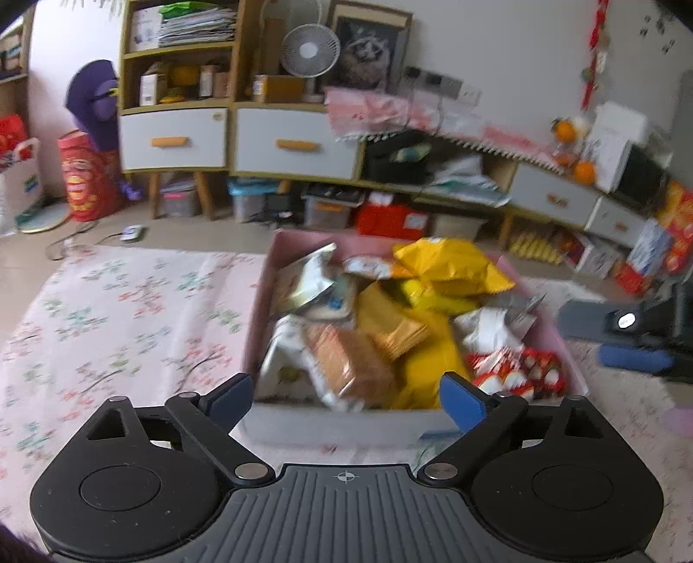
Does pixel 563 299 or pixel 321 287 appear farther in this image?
pixel 563 299

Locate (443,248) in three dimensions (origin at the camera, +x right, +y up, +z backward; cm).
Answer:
(7.3, 3.8, -23.6)

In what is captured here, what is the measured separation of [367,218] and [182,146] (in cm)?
62.7

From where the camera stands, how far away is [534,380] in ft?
0.647

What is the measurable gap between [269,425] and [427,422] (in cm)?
8.7

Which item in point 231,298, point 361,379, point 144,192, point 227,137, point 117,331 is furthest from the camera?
point 144,192

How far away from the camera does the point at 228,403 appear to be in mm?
111

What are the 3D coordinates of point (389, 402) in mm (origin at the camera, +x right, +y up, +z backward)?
(24, -60, -181)

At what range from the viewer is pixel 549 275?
1121 millimetres

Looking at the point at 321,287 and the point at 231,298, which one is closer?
the point at 321,287

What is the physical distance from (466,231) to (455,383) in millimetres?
1106

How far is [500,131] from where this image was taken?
2.973ft

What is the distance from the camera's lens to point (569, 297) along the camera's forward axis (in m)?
0.388

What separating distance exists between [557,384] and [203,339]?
275 mm

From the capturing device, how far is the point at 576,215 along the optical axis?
1043 mm

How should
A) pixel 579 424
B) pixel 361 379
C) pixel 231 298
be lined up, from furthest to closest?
pixel 231 298, pixel 361 379, pixel 579 424

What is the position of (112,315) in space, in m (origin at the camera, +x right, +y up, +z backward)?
(-0.212, -0.015, -0.236)

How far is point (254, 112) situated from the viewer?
0.759 m

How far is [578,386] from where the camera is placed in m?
0.199

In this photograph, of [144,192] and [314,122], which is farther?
[144,192]

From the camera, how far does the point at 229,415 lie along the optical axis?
0.362ft

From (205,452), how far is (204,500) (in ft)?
0.062

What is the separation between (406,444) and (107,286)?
12.05 inches
